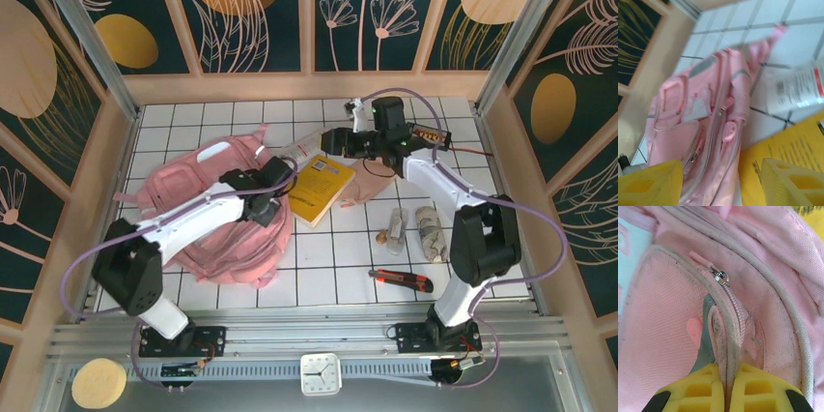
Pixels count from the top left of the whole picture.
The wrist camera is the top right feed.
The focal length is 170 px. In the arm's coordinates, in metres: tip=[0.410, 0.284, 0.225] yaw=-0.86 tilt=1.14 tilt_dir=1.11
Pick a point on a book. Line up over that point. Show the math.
Book: pixel (795, 146)
Going straight down, the gripper lands at: (821, 187)
Offset right in the picture ≈ -0.015 m
Offset up in the picture ≈ 0.056 m
Picture right, in the arm's axes = (cos(yaw), sin(yaw)) = (cos(-0.86), sin(-0.86)) = (0.652, -0.758)
Picture up, in the arm's axes = (-sin(yaw), cos(yaw)) = (0.758, 0.652)
Move = offset right × picture right + offset up × picture up = -0.015 × (0.652, -0.758) + 0.056 × (0.758, 0.652) = (0.033, 0.048) m
Target = tip + move = (0.410, 0.284) + (0.033, 0.048) = (0.443, 0.332) m
Length of the move = √(0.033² + 0.048²) = 0.058 m
Lined up before moving (within 0.02 m)? 0.058 ≥ 0.02, so no
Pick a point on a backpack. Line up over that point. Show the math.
Backpack: pixel (704, 128)
Going straight down, the gripper lands at: (821, 187)
Offset right in the picture ≈ -0.168 m
Offset up in the picture ≈ 0.114 m
Picture right, in the arm's axes = (cos(yaw), sin(yaw)) = (cos(-0.86), sin(-0.86)) = (0.652, -0.758)
Picture up, in the arm's axes = (-sin(yaw), cos(yaw)) = (0.758, 0.652)
Move = offset right × picture right + offset up × picture up = -0.168 × (0.652, -0.758) + 0.114 × (0.758, 0.652) = (-0.023, 0.202) m
Target = tip + move = (0.410, 0.284) + (-0.023, 0.202) = (0.387, 0.486) m
Length of the move = √((-0.023)² + 0.202²) = 0.203 m
Lined up before moving (within 0.02 m)? 0.203 ≥ 0.02, so no
